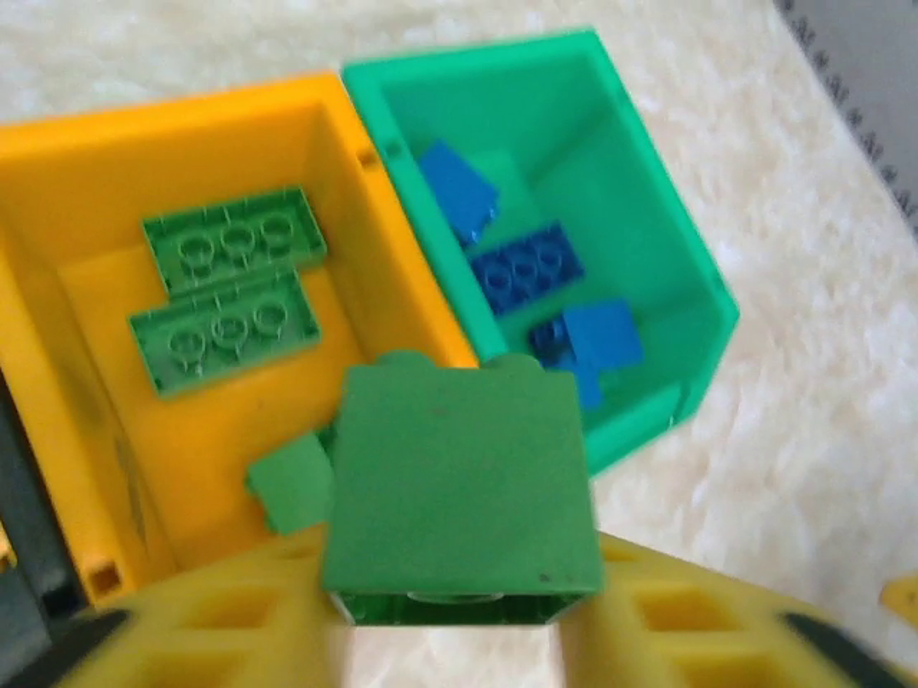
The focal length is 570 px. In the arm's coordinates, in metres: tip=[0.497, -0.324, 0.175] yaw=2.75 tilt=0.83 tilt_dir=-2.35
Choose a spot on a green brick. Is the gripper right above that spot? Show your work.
Green brick: pixel (459, 488)
Spot straight below the gripper: (454, 554)
Gap right in the picture ~ -0.011 m
Gap up in the picture ~ 0.010 m
Picture right, in the arm's axes = (cos(yaw), sin(yaw)) = (cos(2.75), sin(2.75)) = (-0.924, 0.382)
Picture up, in the arm's axes = (-sin(yaw), cos(yaw)) = (-0.382, -0.924)
Move = gap right * picture right + gap up * picture up = -0.011 * (-0.924, 0.382) + 0.010 * (-0.382, -0.924) = (0.006, -0.013) m
Target = tip + move = (0.497, -0.324) + (0.006, -0.013) = (0.503, -0.337) m
Distance to move = sqrt(0.006**2 + (-0.013)**2) = 0.014 m
Lined up (within 0.02 m)? 0.014 < 0.02, so yes
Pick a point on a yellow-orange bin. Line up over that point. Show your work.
Yellow-orange bin: pixel (172, 129)
Spot straight below the gripper: (454, 554)
Gap right in the picture ~ -0.063 m
Gap up in the picture ~ 0.118 m
Picture right, in the arm's axes = (cos(yaw), sin(yaw)) = (cos(2.75), sin(2.75)) = (-0.924, 0.382)
Picture up, in the arm's axes = (-sin(yaw), cos(yaw)) = (-0.382, -0.924)
Move = gap right * picture right + gap up * picture up = -0.063 * (-0.924, 0.382) + 0.118 * (-0.382, -0.924) = (0.013, -0.133) m
Target = tip + move = (0.497, -0.324) + (0.013, -0.133) = (0.510, -0.457) m
Distance to move = sqrt(0.013**2 + (-0.133)**2) = 0.134 m
Lined up to begin with (within 0.02 m)? 0.134 >= 0.02, so no
